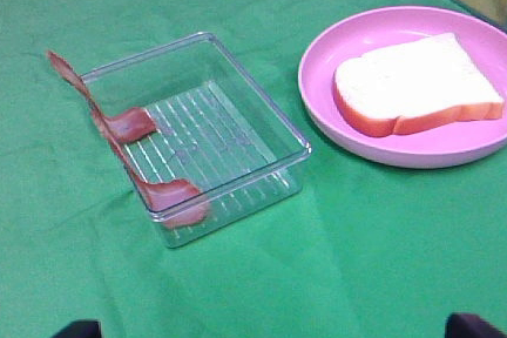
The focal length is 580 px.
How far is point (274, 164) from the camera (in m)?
0.433
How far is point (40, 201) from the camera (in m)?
0.487
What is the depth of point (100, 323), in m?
0.414
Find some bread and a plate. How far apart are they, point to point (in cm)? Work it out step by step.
Bread: at (420, 85), depth ≈ 51.5 cm
Plate: at (459, 142), depth ≈ 49.7 cm
Offset across the image ≈ 6.0 cm
Depth offset = 51.5 - 49.7 = 1.8 cm
Total distance = √(offset across the image² + depth offset²) = √(6.0² + 1.8²) = 6.3 cm
